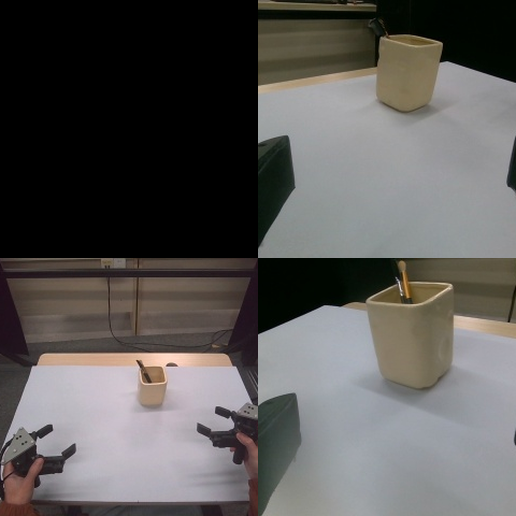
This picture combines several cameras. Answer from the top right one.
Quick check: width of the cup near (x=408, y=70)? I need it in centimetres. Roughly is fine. 10 centimetres.
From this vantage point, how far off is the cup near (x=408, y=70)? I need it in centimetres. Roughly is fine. 35 centimetres.
